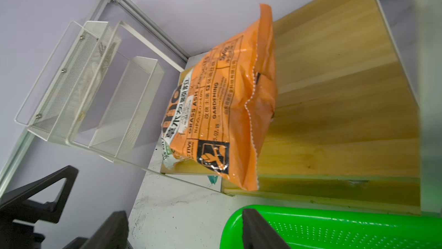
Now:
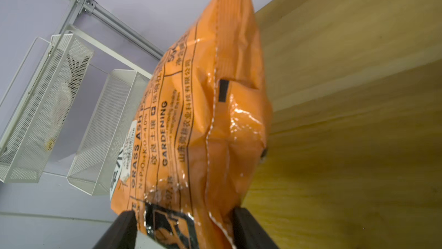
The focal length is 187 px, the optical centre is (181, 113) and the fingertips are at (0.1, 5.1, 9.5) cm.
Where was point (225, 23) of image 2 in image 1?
[260, 43]
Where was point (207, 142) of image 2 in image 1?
[245, 105]
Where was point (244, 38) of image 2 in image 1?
[268, 52]
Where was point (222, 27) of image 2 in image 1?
[259, 45]
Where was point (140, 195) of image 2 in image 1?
[195, 136]
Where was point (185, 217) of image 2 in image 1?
[224, 144]
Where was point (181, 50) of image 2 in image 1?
[230, 55]
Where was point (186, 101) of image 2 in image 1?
[231, 83]
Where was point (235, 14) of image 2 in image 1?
[266, 36]
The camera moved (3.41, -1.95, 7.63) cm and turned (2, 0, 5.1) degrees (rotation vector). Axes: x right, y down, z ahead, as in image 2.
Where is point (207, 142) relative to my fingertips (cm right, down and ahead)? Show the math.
In image 1: (245, 105)
Lens distortion: small, but non-square pixels can throw off triangulation
Estimated depth ~ 7.7 cm
Right of the camera = (x - centre x) * depth / focal length = (207 - 181) * 7.7 / 187 = 1.1 cm
Down from the camera = (y - centre y) * depth / focal length = (142 - 113) * 7.7 / 187 = 1.2 cm
Offset = (right, down, depth) - fingertips = (1.1, 1.2, 7.7) - (0.1, 5.1, 9.5) = (1.0, -3.9, -1.8) cm
Between the fingers? no
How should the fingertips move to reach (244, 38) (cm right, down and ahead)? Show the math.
In image 1: (268, 52)
Lens distortion: small, but non-square pixels can throw off triangulation
Estimated depth ~ 8.0 cm
Right of the camera ~ 2.7 cm
Down from the camera ~ -3.0 cm
Offset = (right, down, depth) - fingertips = (2.7, -3.0, 8.0) - (0.1, 5.1, 9.5) = (2.6, -8.1, -1.5) cm
Between the fingers? no
